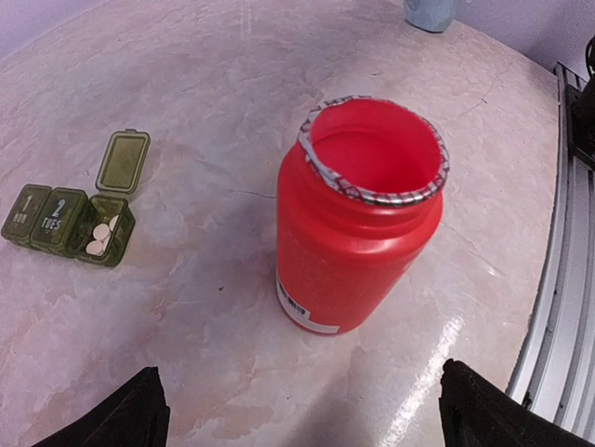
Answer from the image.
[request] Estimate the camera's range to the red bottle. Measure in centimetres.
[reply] Roughly 10.6cm.
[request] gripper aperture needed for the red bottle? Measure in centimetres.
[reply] It measures about 4.6cm.
